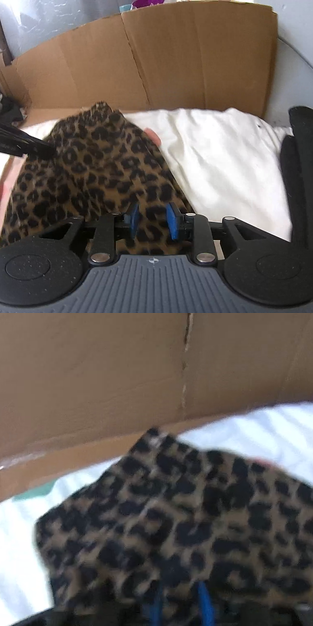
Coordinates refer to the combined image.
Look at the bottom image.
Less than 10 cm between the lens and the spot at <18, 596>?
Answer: nope
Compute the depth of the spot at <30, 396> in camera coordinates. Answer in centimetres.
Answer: Approximately 28.2 cm.
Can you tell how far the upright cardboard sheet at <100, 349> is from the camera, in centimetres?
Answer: It's 26.8 cm away.
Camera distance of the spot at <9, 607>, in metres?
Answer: About 0.195 m.
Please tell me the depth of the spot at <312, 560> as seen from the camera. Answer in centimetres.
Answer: Looks like 19.8 cm.
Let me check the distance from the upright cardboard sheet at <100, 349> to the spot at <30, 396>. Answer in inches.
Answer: I'd say 3.2 in.
